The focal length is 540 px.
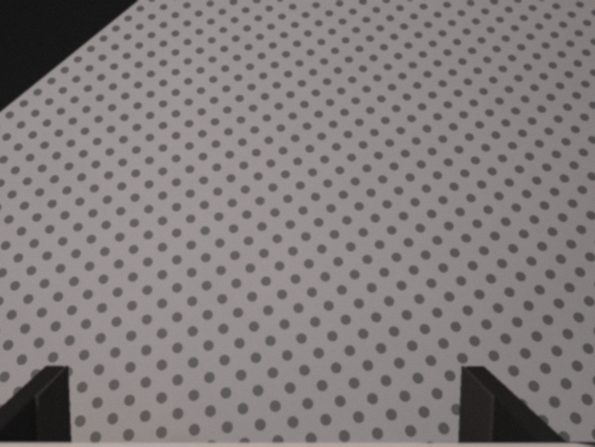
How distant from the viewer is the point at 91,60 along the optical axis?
10.62 inches

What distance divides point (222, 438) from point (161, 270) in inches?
2.85

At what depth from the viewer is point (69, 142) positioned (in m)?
0.251

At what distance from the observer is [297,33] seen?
28.0cm

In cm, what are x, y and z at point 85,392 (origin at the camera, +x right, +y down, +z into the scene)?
(-8.3, 6.6, 20.6)

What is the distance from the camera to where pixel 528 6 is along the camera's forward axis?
0.957 feet

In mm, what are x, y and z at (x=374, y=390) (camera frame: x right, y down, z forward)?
(30, 65, 211)

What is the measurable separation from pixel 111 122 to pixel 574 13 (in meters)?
0.245

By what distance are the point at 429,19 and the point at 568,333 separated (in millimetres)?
169

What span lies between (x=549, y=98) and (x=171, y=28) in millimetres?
193

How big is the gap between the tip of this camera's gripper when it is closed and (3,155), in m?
0.188

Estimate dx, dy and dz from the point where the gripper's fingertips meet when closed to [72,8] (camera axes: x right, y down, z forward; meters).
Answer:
(-0.288, -0.329, 0.554)

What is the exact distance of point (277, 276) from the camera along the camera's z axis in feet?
0.748

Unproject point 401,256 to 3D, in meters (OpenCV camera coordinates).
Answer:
(0.044, 0.014, 0.233)

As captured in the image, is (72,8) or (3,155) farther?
(72,8)

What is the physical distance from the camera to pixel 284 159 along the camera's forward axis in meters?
0.250

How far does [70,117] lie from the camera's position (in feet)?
0.840

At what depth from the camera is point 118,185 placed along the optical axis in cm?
24.2

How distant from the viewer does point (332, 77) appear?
0.885ft

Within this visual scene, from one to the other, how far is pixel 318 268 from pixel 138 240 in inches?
3.14

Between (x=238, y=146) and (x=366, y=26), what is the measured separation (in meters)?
0.097
